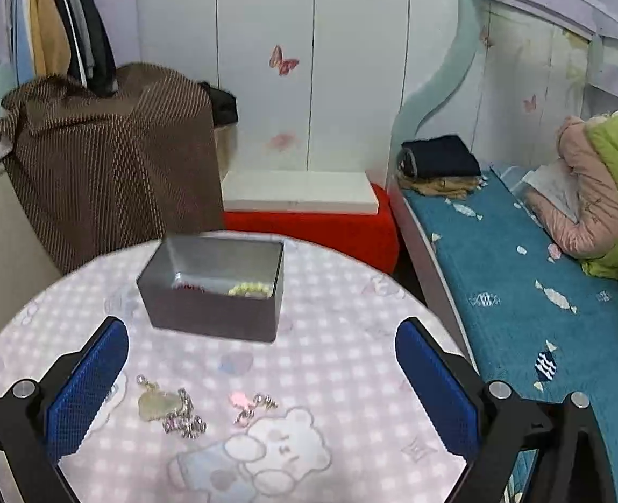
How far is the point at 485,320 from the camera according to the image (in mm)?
735

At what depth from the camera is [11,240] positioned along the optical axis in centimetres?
66.9

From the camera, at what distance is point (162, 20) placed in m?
1.03

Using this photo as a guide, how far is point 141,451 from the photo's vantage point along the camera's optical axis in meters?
0.22

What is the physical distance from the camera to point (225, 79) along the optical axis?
4.024ft

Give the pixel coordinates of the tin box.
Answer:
(216, 293)

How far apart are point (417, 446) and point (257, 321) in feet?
0.64

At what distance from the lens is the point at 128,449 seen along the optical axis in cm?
22.2

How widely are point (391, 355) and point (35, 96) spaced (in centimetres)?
112.1

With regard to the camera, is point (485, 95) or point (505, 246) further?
point (485, 95)

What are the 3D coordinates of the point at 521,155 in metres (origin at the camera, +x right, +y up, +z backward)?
(1.116, 0.455, -1.408)

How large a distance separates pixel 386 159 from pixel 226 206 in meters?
0.76

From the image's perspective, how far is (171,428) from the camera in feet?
0.81

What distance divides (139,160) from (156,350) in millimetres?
513

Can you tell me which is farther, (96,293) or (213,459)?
(96,293)

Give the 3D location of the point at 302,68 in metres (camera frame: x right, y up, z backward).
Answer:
(-0.007, 0.743, -1.216)

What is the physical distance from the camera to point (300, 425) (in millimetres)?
266

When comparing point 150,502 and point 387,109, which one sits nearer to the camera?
point 150,502
